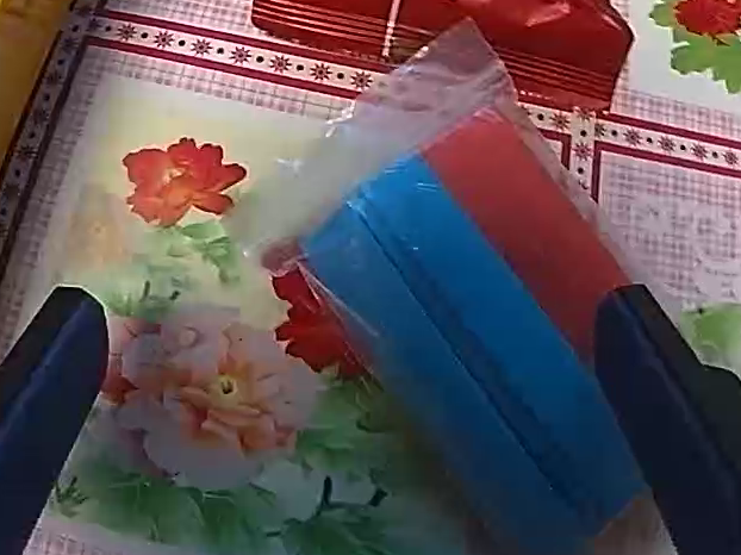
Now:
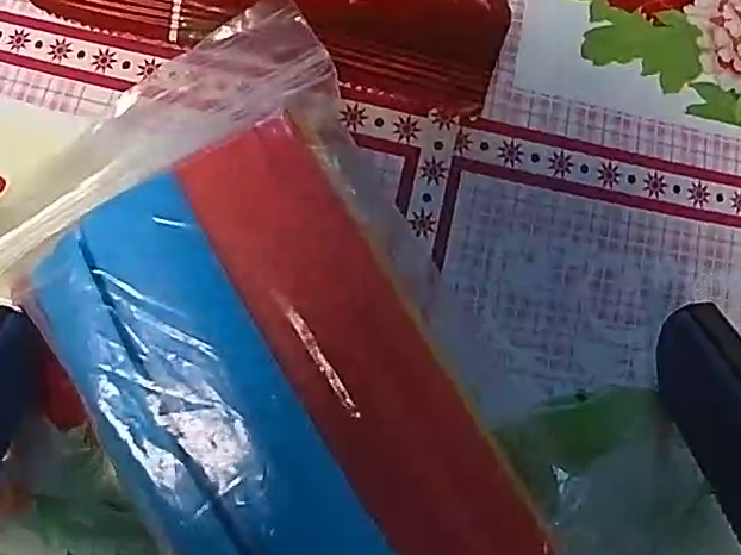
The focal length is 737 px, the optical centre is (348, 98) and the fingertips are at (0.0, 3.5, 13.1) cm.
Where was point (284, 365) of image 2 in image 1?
[529, 295]
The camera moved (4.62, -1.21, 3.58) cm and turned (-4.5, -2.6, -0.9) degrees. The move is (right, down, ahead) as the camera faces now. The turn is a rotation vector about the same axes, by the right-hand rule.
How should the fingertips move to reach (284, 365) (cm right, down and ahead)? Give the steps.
Same point in image 1: (529, 295)
Lens distortion: small
Without the rotation = (529, 295) rotated by (4.5, 2.6, 0.9) degrees = (559, 239)
Disparity in x = 559 − 284 = 275 px
Pixels from centre = 559 − 348 = 211 px
Depth = (focal length × move right − pixels from centre × move ahead) ÷ disparity = (737 × 4.62 − 211 × 3.58) ÷ 275 = (3404.94 − 755.38) ÷ 275 = 2649.56 ÷ 275 = 9.6 cm
Right of the camera ≈ -0.9 cm
Down from the camera ≈ 3.7 cm
From the fingertips = (right, down, depth) − fingertips = (-0.9, 3.7, 9.6) − (0.0, 3.5, 13.1) = (-0.9, 0.2, -3.5) cm
Between the fingers? maybe
